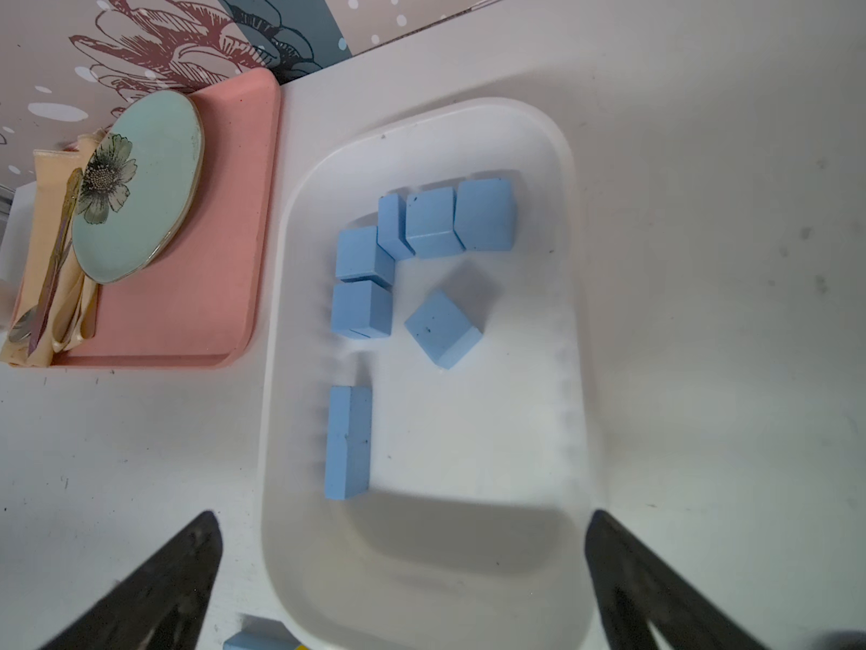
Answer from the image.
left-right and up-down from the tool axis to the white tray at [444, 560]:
right 22 mm, down 119 mm
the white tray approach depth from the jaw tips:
67 mm
